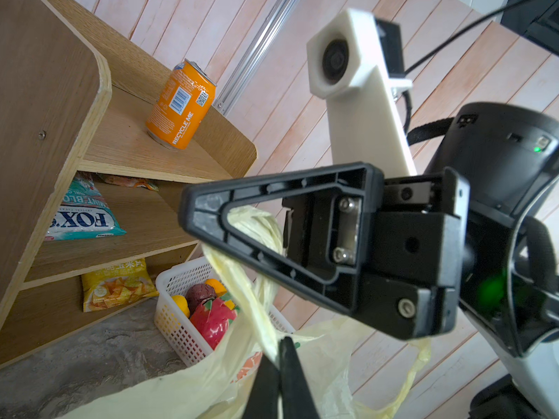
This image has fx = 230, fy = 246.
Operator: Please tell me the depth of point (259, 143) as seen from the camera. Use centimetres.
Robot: Around 72.0cm
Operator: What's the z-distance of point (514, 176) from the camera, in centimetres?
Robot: Around 13.8cm
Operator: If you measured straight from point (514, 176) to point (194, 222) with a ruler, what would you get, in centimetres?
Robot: Around 17.7cm
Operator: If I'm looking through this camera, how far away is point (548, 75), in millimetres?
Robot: Around 516mm
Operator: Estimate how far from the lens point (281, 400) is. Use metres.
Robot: Around 0.066m
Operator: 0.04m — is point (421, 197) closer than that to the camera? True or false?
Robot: False
